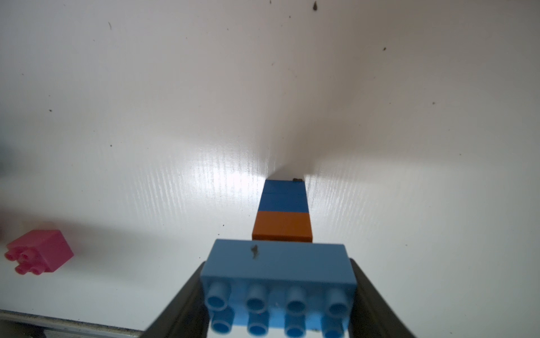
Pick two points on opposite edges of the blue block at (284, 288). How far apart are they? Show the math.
Physical size ≈ 5.9 cm
Edges: (203, 286), (354, 291)
Size in pixels = √((354 − 203)² + (291 − 286)²) = 151 px
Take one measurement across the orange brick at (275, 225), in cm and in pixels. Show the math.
Physical size ≈ 3.0 cm
Edges: (254, 225), (310, 227)
Size in pixels = √((310 − 254)² + (227 − 225)²) = 56 px
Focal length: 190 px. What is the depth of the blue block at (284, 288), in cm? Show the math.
Distance = focal length × physical size / size in pixels = 190 × 5.9 / 151 = 7.4 cm
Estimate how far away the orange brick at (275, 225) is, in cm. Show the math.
Distance = focal length × physical size / size in pixels = 190 × 3.0 / 56 = 10.2 cm
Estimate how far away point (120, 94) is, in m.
0.134
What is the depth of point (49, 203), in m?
0.169
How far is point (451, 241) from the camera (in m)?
0.163
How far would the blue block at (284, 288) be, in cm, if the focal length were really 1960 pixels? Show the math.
Distance = focal length × physical size / size in pixels = 1960 × 5.9 / 151 = 76.6 cm
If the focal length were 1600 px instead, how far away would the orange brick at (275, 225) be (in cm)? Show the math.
Distance = focal length × physical size / size in pixels = 1600 × 3.0 / 56 = 85.7 cm
